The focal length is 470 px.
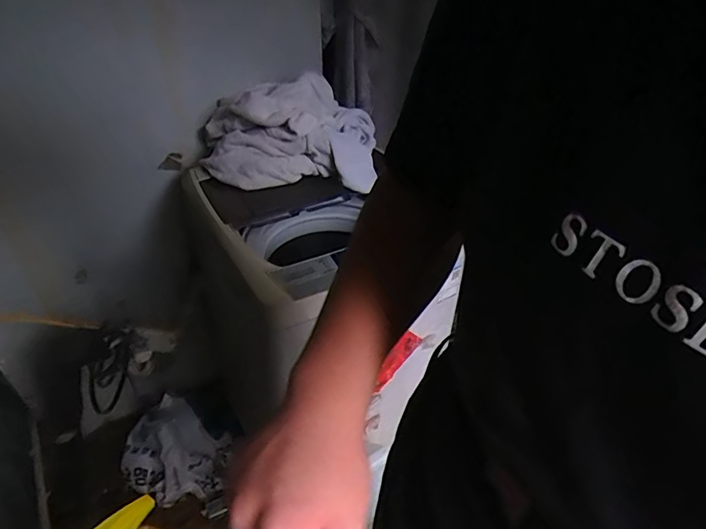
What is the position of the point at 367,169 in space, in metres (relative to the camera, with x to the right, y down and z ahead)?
(0.033, -0.225, 1.107)

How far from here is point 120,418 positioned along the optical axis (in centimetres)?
143.2

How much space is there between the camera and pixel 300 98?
1040mm

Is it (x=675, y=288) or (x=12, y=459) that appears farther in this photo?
(x=12, y=459)

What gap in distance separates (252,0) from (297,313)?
2.065 feet

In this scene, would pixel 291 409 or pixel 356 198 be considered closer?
pixel 291 409

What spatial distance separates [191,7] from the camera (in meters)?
0.757

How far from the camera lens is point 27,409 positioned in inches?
46.22

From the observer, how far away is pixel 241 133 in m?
1.036

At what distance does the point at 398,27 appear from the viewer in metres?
1.237

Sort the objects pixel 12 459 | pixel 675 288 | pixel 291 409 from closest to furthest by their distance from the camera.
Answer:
pixel 675 288 → pixel 291 409 → pixel 12 459

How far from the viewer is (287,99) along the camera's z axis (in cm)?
101.8

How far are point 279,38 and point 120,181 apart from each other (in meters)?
0.493

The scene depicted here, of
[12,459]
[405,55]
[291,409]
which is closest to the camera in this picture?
[291,409]

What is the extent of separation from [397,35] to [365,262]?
1057mm

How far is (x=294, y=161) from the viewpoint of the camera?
102.6cm

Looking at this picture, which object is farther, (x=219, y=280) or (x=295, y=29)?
(x=219, y=280)

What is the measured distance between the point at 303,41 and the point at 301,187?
40.7cm

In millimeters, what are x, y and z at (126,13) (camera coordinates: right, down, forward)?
(-279, -308, 576)

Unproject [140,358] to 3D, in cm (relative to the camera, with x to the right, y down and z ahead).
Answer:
(-46.8, 20.8, 103.5)

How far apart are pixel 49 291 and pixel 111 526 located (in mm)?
893

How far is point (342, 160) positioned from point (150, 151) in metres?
0.424

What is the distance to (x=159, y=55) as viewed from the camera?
30.47 inches
